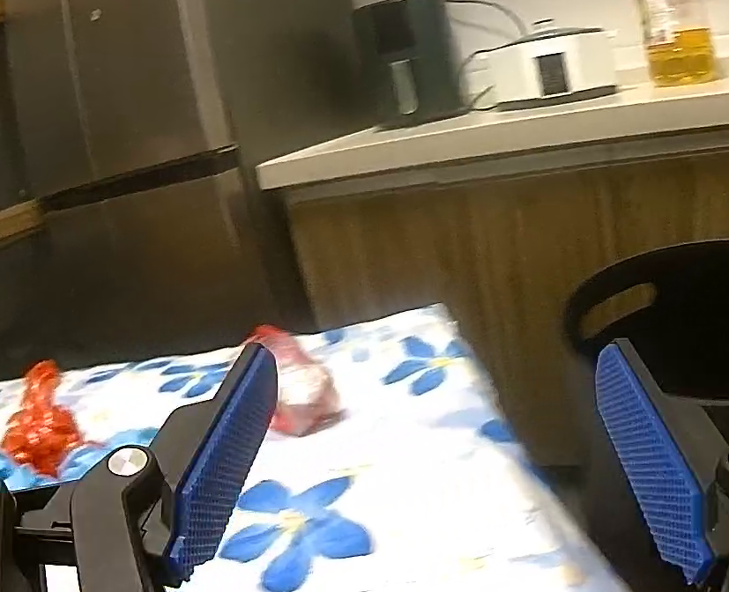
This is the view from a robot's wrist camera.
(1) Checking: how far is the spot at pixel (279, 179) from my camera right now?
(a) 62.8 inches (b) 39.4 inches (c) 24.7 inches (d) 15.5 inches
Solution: b
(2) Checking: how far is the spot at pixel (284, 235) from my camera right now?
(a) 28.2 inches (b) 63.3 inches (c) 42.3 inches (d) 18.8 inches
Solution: c
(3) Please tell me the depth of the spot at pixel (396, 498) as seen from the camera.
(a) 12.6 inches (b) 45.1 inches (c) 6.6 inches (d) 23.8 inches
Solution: a
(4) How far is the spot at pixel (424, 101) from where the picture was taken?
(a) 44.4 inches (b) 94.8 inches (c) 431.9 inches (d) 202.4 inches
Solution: a
